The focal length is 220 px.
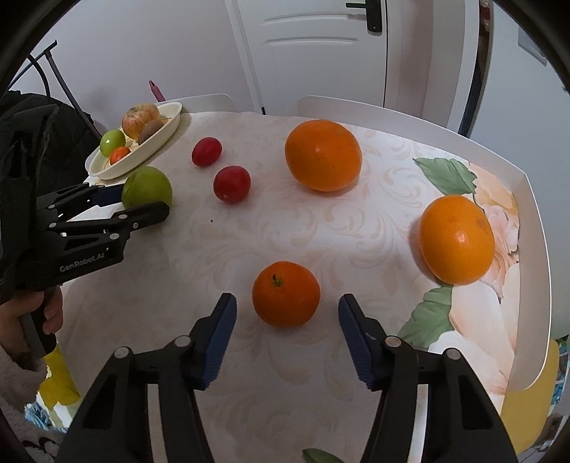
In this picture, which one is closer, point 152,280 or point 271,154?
point 152,280

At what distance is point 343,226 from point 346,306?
6.9 cm

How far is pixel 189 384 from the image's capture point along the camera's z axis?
2.18 inches

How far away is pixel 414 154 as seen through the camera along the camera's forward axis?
0.582 feet

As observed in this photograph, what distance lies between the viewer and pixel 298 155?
0.146 m

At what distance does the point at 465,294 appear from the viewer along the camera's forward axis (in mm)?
108

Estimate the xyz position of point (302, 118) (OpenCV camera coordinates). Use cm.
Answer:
(2.0, -14.9, 23.2)

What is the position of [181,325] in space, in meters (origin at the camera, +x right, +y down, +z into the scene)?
(-0.072, 0.056, 0.129)

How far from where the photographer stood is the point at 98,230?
0.109 m

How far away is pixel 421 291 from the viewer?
11.8 cm

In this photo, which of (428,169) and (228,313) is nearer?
(228,313)

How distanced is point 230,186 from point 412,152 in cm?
17.7

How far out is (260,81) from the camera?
3.427ft

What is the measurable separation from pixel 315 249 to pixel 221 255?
0.223 ft

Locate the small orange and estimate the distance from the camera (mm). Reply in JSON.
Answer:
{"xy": [286, 294], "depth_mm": 102}

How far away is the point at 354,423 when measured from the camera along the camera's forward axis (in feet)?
0.277

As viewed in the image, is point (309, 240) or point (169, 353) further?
point (309, 240)

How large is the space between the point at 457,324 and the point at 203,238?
0.639 feet
